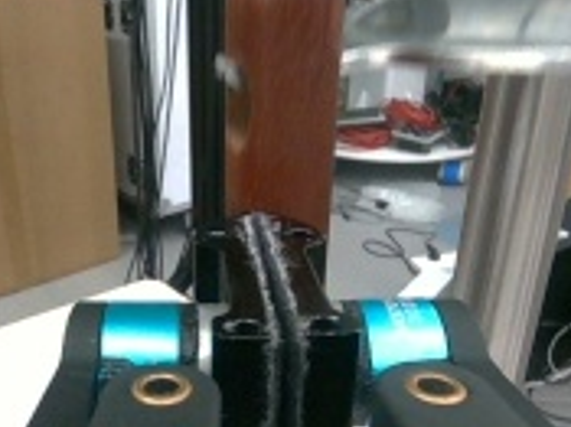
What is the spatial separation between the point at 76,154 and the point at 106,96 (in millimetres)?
204

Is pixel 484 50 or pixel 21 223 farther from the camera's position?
pixel 21 223

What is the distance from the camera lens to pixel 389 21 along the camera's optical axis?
13.8 centimetres

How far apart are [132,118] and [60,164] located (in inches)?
13.84

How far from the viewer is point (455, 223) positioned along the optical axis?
9.087ft

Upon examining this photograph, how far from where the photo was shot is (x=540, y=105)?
0.469ft

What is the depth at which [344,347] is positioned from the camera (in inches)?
3.20

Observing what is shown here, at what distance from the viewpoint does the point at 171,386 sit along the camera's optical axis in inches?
2.76

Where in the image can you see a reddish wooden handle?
(285, 66)

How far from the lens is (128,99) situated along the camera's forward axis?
7.733 ft

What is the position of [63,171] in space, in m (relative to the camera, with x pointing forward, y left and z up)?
(2.134, 0.688, 0.132)

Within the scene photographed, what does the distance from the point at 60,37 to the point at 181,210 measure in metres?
0.700

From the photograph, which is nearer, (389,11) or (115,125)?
(389,11)

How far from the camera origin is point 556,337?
177.9cm

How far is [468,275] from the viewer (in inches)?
6.63

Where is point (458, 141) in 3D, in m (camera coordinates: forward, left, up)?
(3.292, -0.745, 0.312)

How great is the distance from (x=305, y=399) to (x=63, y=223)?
2217mm

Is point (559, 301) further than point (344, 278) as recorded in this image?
No
